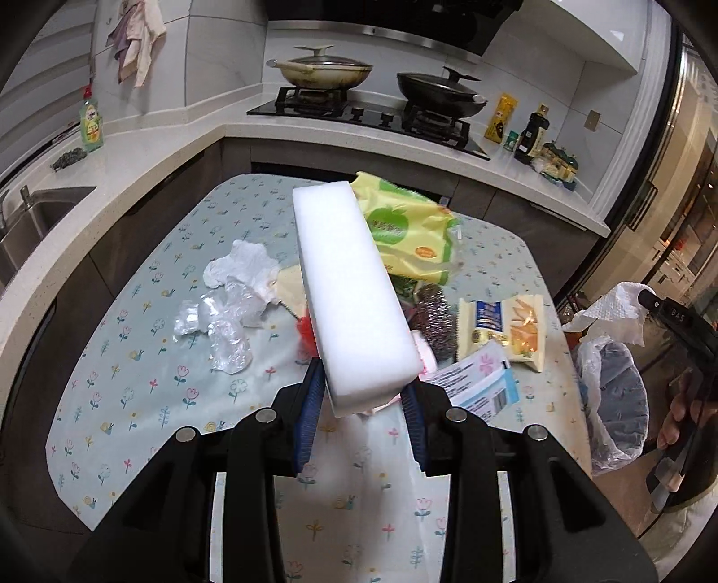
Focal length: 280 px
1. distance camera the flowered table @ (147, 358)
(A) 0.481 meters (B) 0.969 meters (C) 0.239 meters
C
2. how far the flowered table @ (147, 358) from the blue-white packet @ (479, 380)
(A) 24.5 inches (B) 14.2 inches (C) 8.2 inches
B
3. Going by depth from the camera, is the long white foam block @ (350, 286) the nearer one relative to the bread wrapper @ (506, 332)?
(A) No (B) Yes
B
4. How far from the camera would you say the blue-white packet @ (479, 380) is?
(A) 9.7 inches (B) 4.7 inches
A
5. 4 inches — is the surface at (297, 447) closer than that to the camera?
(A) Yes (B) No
A
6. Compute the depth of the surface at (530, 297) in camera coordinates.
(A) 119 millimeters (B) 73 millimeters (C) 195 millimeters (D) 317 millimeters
D
